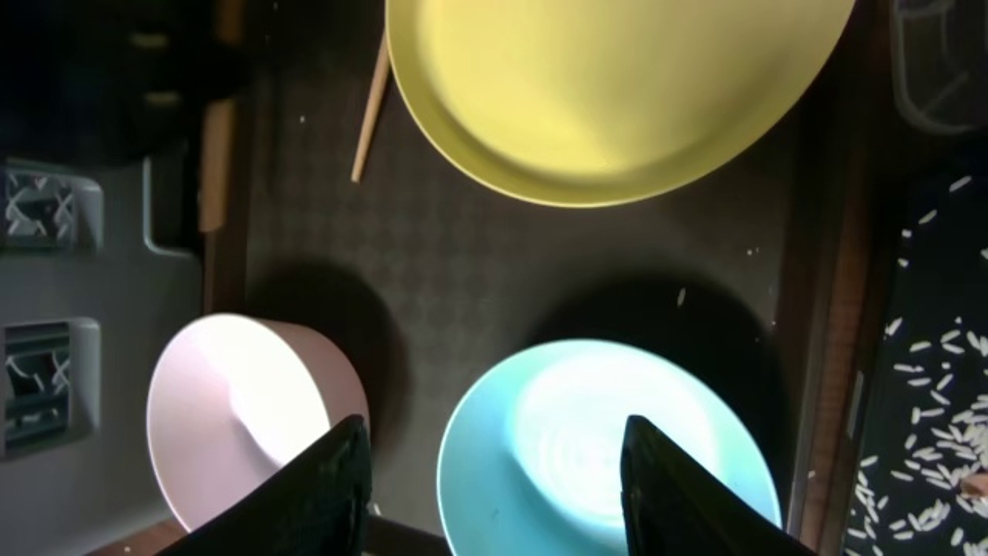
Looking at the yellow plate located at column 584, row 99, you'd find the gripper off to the left in this shot.
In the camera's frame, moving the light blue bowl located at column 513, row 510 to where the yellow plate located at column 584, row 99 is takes 1.2 inches to the right, 7.0 inches up and 0.2 inches back.
